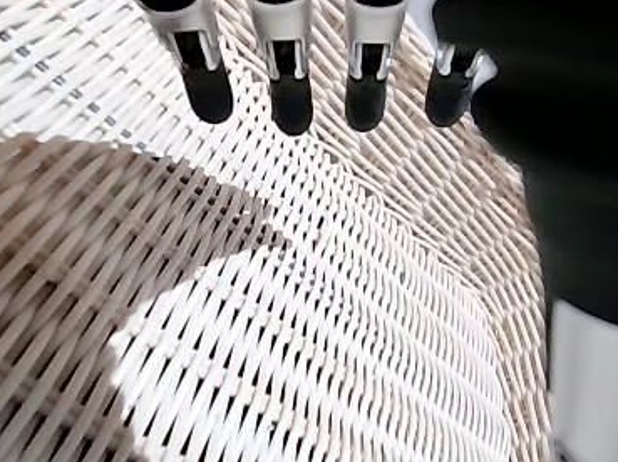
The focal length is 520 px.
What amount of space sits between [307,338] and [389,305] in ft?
0.19

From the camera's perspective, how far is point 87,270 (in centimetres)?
12.7

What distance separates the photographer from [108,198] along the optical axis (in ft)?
0.47

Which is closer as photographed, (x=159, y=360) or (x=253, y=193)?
(x=159, y=360)

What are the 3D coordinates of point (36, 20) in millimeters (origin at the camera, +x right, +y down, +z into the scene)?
(-79, -61, 155)

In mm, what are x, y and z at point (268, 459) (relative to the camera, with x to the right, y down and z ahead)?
(-11, 63, 139)

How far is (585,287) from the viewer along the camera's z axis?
0.06m

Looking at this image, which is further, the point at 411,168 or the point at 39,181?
the point at 411,168

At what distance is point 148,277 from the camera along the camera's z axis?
0.460 ft

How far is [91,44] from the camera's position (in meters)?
0.17

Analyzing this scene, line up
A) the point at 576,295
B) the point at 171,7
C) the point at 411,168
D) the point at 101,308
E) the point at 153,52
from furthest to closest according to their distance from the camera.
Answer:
the point at 411,168, the point at 153,52, the point at 101,308, the point at 171,7, the point at 576,295

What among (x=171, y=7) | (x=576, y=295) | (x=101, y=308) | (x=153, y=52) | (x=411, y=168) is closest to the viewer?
(x=576, y=295)

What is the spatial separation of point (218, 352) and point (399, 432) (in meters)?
0.08

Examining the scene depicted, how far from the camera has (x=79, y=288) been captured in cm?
12.3

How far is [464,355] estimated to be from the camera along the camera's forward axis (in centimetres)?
24.6

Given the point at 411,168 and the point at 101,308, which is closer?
the point at 101,308

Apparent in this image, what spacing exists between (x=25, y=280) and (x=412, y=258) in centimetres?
18.4

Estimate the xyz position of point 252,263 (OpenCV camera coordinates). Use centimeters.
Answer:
(-1.9, 1.1, 17.3)

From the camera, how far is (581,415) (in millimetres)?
71

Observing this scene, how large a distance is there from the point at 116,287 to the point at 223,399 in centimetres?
4.1

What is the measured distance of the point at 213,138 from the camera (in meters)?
0.19

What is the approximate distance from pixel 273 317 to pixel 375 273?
7.2 cm

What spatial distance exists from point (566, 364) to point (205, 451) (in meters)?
0.09
